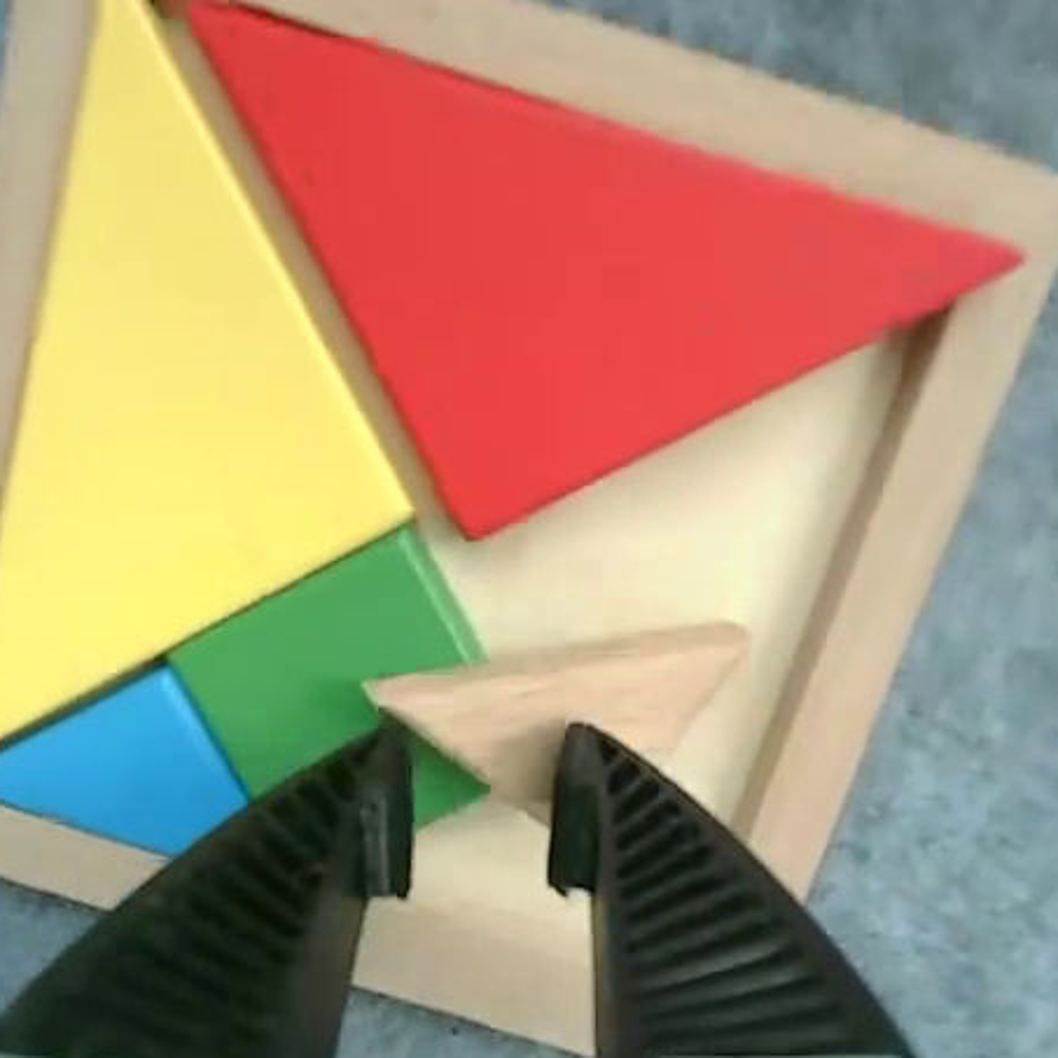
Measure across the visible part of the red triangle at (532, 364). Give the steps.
Physical span ≈ 4.8 cm
Opposite edges: (478, 536), (609, 121)
Apparent span = √((609 - 478)² + (536 - 121)²) = 435 px
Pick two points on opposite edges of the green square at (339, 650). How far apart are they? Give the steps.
Physical span ≈ 3.5 cm
Opposite edges: (209, 726), (446, 589)
Apparent span = √((446 - 209)² + (726 - 589)²) = 274 px
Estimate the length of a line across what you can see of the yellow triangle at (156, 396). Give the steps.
Physical span ≈ 4.1 cm
Opposite edges: (29, 372), (371, 438)
Apparent span = √((371 - 29)² + (438 - 372)²) = 348 px
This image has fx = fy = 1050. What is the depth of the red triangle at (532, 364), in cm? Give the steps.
Depth = focal length × physical span / apparent span = 1050 × 4.8 / 435 = 11.6 cm
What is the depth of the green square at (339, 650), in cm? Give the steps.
Depth = focal length × physical span / apparent span = 1050 × 3.5 / 274 = 13.4 cm
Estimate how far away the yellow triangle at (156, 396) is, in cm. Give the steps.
Depth = focal length × physical span / apparent span = 1050 × 4.1 / 348 = 12.4 cm
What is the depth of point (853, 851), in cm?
14.1
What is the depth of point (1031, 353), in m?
0.13
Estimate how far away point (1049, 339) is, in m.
0.13
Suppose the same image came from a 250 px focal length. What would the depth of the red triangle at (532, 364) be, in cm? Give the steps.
Depth = focal length × physical span / apparent span = 250 × 4.8 / 435 = 2.8 cm
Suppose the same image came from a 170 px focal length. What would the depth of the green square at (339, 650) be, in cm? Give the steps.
Depth = focal length × physical span / apparent span = 170 × 3.5 / 274 = 2.2 cm
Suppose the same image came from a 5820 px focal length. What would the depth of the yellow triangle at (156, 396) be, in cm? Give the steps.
Depth = focal length × physical span / apparent span = 5820 × 4.1 / 348 = 68.6 cm
